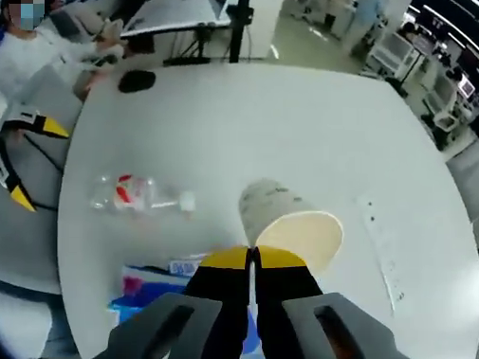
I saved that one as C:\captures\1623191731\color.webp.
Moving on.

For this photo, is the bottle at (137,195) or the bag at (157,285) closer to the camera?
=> bag
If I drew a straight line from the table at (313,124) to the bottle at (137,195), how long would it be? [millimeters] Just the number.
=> 398
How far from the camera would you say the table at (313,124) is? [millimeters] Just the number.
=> 441
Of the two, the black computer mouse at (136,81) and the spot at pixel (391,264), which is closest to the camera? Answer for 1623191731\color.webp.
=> spot at pixel (391,264)
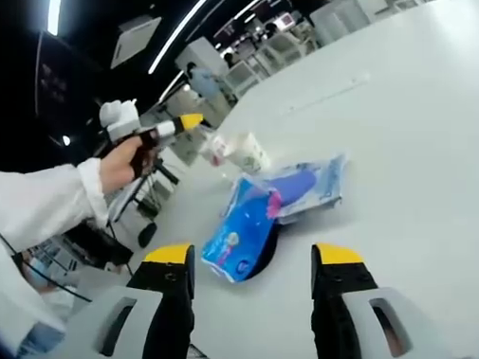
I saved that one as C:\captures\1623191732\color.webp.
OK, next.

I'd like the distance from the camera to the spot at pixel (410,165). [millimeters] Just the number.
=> 180
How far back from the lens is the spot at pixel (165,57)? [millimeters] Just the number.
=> 4377
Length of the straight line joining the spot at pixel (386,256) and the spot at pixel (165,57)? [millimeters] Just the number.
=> 5776
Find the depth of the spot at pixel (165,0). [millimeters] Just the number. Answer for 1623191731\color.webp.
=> 444
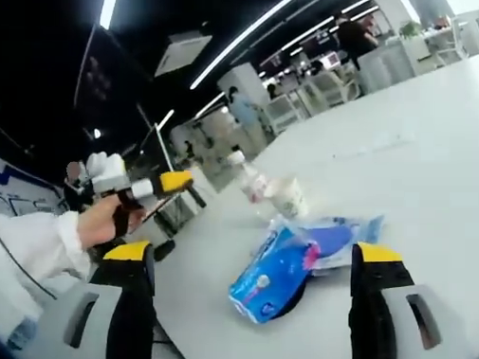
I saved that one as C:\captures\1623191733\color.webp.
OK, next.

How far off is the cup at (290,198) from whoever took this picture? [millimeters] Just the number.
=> 386
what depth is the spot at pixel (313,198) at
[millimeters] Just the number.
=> 437
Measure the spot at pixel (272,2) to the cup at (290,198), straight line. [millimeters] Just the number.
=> 4472
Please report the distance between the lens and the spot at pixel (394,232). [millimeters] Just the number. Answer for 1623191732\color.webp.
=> 157
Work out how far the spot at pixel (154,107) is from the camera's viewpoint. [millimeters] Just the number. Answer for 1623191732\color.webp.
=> 4851
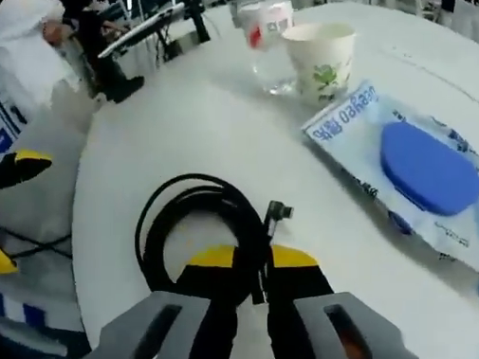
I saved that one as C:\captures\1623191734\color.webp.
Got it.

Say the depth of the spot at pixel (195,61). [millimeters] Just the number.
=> 411
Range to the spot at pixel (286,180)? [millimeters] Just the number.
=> 160
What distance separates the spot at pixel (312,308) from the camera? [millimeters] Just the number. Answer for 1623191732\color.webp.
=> 170
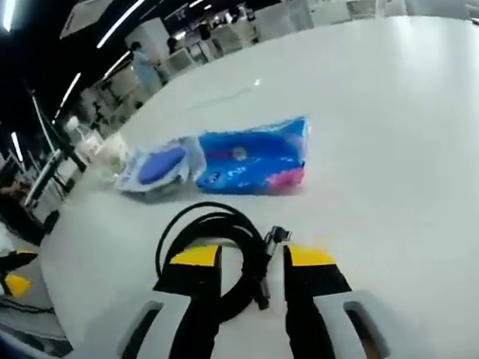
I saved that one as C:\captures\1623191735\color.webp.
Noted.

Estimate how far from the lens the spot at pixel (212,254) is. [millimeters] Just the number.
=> 97
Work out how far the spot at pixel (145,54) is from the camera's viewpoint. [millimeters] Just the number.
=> 2852
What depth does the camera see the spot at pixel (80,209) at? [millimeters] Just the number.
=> 416
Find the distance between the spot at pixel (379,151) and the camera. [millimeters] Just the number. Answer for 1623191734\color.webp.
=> 135
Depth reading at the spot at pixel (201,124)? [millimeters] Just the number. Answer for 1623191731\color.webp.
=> 391
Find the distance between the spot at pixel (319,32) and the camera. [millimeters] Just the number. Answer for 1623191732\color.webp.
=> 1198
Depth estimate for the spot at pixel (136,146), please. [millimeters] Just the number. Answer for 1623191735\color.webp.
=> 492
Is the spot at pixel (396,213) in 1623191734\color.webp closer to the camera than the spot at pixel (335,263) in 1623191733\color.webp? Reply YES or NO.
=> YES
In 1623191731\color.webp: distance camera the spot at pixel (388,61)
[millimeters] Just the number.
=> 1749
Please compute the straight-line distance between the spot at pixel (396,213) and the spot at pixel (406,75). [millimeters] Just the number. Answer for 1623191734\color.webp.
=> 236
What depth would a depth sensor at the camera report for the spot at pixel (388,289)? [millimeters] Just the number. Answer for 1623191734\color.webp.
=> 87
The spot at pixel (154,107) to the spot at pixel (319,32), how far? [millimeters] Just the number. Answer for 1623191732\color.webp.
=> 4771
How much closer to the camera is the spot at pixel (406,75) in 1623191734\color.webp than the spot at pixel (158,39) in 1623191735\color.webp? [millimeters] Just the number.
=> 3683
